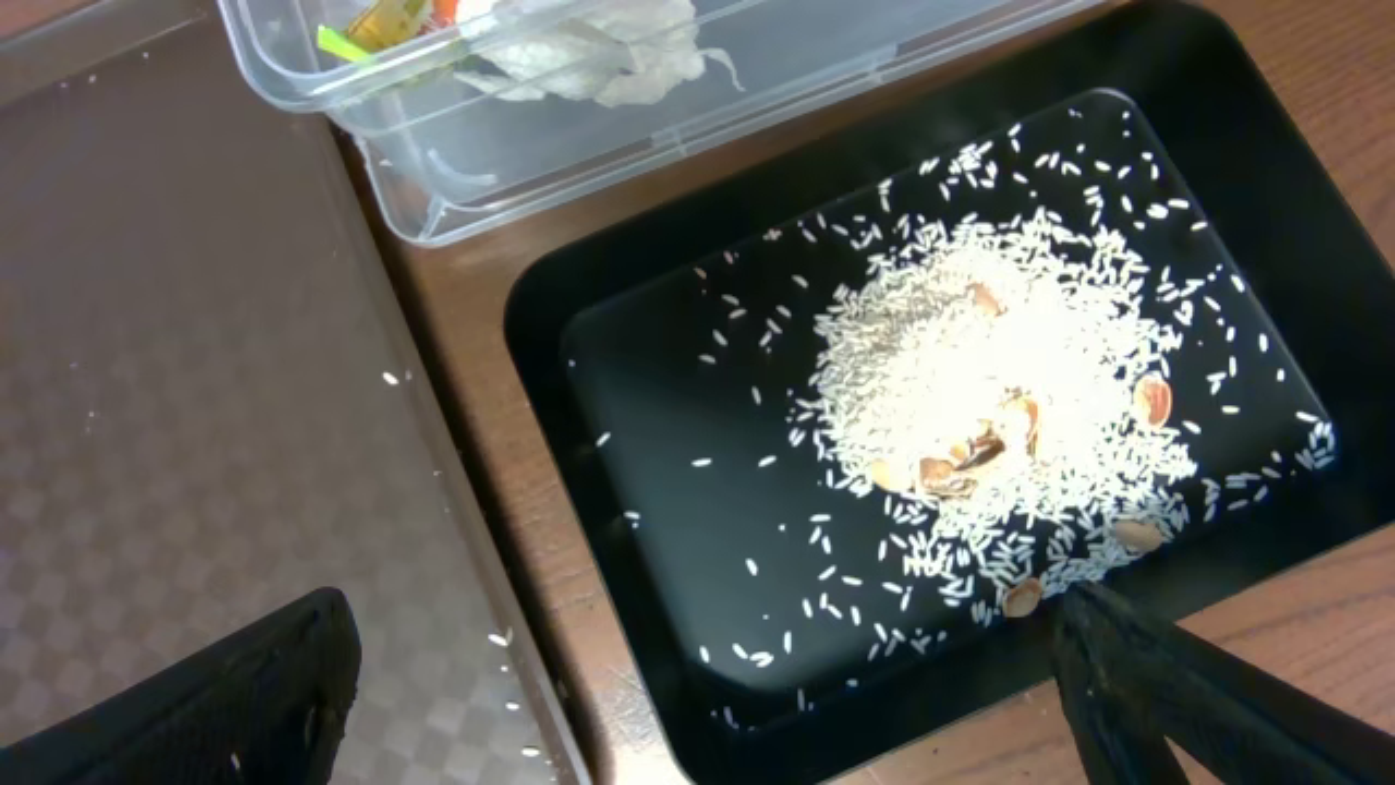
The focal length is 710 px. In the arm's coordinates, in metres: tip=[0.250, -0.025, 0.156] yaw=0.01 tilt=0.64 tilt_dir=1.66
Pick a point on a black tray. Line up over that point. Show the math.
Black tray: pixel (613, 312)
Spot straight below the gripper: (717, 581)
Offset right in the picture ≈ -0.041 m
Offset up in the picture ≈ 0.100 m
Picture right, in the arm's axes = (cos(yaw), sin(yaw)) = (cos(0.01), sin(0.01)) = (1.000, 0.010)
Picture up, in the arm's axes = (-sin(yaw), cos(yaw)) = (-0.010, 1.000)
Move = offset right * picture right + offset up * picture up = -0.041 * (1.000, 0.010) + 0.100 * (-0.010, 1.000) = (-0.042, 0.100) m
New position = tip + move = (0.250, -0.025) + (-0.042, 0.100) = (0.208, 0.075) m
Distance to move = sqrt((-0.042)^2 + 0.100^2) = 0.108 m
Already lined up (within 0.02 m)? 0.108 >= 0.02, so no
